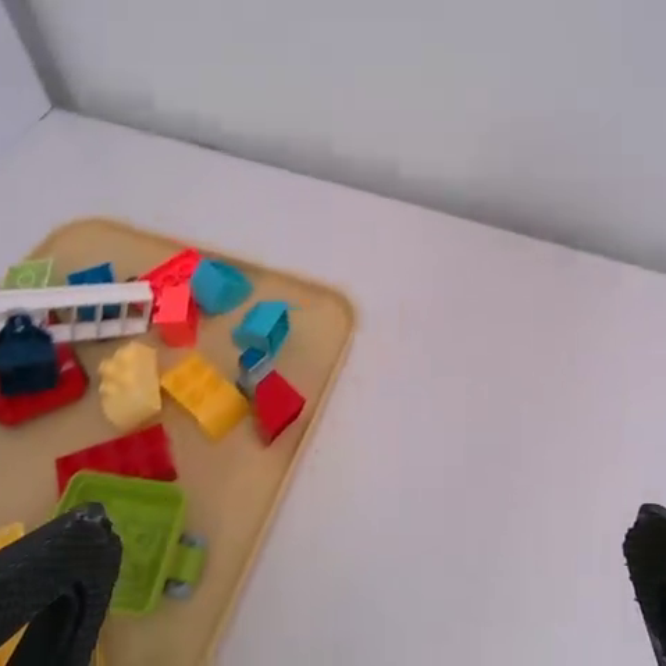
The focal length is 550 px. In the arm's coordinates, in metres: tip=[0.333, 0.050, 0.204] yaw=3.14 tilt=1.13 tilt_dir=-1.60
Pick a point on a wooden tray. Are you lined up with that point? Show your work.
Wooden tray: at (232, 485)
Where the gripper would land if lowered straight down: below the picture
Error right in the picture: about -0.072 m
Error up in the picture: about 0.108 m
Picture right, in the arm's axes = (cos(yaw), sin(yaw)) = (cos(3.14), sin(3.14)) = (-1.000, 0.002)
Picture up, in the arm's axes = (-sin(yaw), cos(yaw)) = (-0.002, -1.000)
Move = error right * picture right + error up * picture up = -0.072 * (-1.000, 0.002) + 0.108 * (-0.002, -1.000) = (0.072, -0.108) m
Goal = tip + move = (0.333, 0.050) + (0.072, -0.108) = (0.405, -0.058) m
Distance to move = sqrt(0.072^2 + (-0.108)^2) = 0.130 m
Lined up (within 0.02 m)? 0.130 >= 0.02, so no
